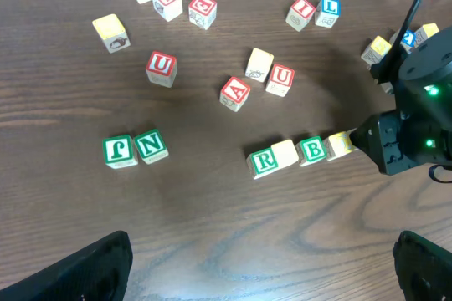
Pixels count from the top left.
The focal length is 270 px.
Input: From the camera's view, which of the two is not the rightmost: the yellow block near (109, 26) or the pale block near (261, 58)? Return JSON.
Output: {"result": "the yellow block"}
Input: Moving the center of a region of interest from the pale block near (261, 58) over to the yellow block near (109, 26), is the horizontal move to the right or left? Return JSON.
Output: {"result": "left"}
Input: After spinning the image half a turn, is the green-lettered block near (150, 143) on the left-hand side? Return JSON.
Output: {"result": "no"}
